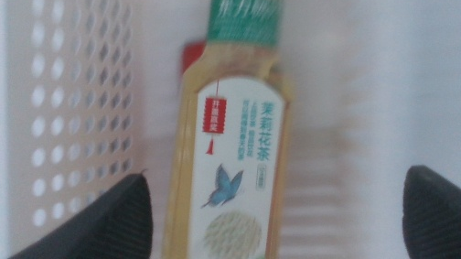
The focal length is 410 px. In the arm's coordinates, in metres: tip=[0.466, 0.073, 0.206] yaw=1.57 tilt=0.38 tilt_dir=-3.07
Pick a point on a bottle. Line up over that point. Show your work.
Bottle: at (223, 216)
Where the gripper would land: (278, 156)
Gap right in the picture ≈ -0.030 m
Gap up in the picture ≈ -0.031 m
Picture right, in the arm's axes = (cos(yaw), sin(yaw)) = (cos(1.57), sin(1.57)) = (0.001, 1.000)
Picture up, in the arm's axes = (-sin(yaw), cos(yaw)) = (-1.000, 0.001)
Move = gap right × picture right + gap up × picture up = -0.030 × (0.001, 1.000) + (-0.031) × (-1.000, 0.001) = (0.031, -0.030) m
Target = tip + move = (0.466, 0.073) + (0.031, -0.030) = (0.497, 0.043) m
Distance to move = √(0.031² + (-0.030)²) = 0.043 m
Lined up already (within 0.02 m)? 0.043 ≥ 0.02, so no
